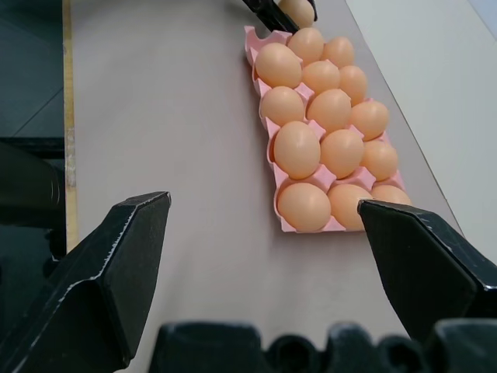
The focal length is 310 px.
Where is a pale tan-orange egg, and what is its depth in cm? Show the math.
Location: (304, 207)
Edges: (286, 188), (324, 225)
Size in pixels = √((324 − 286)² + (225 − 188)²) = 53 px
Real size ≈ 4.0 cm
Distance = focal length × real size ÷ size in pixels = 310 × 4.0 ÷ 53 = 23.4 cm
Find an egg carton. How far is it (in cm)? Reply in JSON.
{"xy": [361, 178], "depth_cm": 27.2}
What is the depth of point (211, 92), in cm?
30.3
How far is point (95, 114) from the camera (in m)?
0.26
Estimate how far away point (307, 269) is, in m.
0.24
